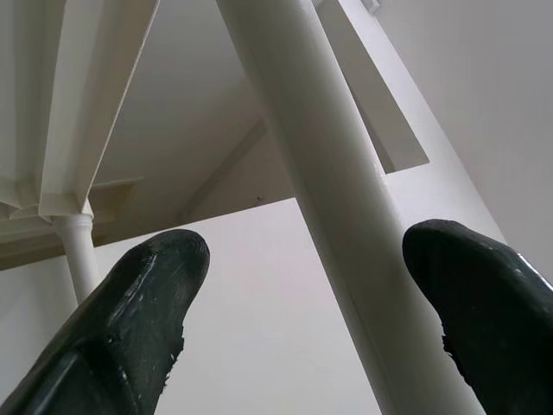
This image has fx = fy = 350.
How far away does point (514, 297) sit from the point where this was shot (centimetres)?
about 6.0 centimetres
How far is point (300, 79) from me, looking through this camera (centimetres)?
about 9.7 centimetres
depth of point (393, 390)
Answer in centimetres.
about 9.0 centimetres
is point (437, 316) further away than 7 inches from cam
no
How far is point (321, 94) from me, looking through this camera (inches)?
about 3.8 inches
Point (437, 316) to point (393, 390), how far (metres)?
about 0.023 metres
